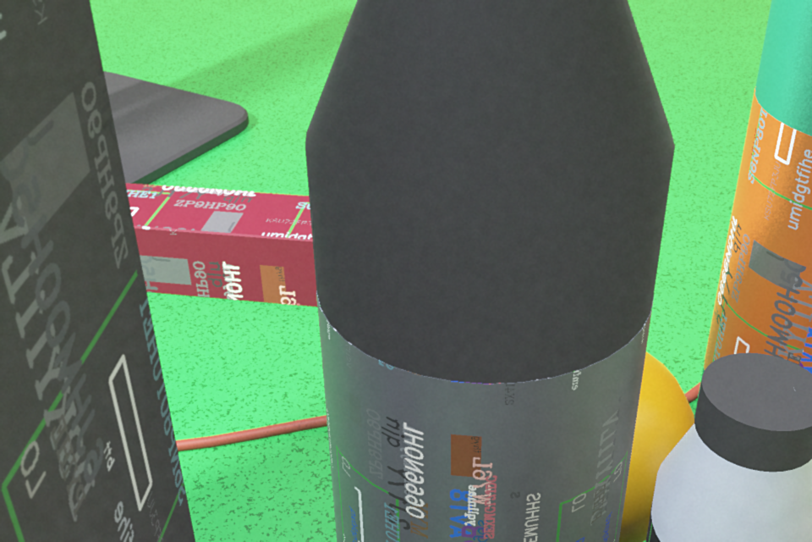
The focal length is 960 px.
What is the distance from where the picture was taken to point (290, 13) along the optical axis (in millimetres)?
875

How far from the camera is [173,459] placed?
0.177 m

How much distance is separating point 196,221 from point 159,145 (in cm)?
16.5

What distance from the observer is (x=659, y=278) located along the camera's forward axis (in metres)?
0.492

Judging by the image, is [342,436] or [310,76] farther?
[310,76]

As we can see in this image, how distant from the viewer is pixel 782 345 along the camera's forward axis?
316mm

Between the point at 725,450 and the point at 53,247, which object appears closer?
the point at 53,247

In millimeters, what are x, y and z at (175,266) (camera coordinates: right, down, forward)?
(-114, -2, 477)

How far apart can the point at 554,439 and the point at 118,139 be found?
0.493m

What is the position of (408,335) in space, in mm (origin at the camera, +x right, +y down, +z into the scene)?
(1, 13, 187)

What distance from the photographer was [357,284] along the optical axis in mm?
189

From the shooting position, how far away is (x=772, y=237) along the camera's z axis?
0.304 m

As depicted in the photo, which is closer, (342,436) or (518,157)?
(518,157)

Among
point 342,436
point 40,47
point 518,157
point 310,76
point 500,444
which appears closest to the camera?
point 40,47

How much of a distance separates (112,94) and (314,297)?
30.8 centimetres

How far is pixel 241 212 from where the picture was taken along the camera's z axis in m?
0.479

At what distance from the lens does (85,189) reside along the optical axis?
0.134 meters

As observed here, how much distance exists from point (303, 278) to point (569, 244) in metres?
0.304

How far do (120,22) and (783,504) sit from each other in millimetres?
769

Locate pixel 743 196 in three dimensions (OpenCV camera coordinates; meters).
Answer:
(0.111, -0.024, 0.316)

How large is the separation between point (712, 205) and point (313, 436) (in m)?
0.288

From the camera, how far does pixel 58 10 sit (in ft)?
0.409

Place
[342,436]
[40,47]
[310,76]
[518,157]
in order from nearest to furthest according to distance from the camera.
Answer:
1. [40,47]
2. [518,157]
3. [342,436]
4. [310,76]
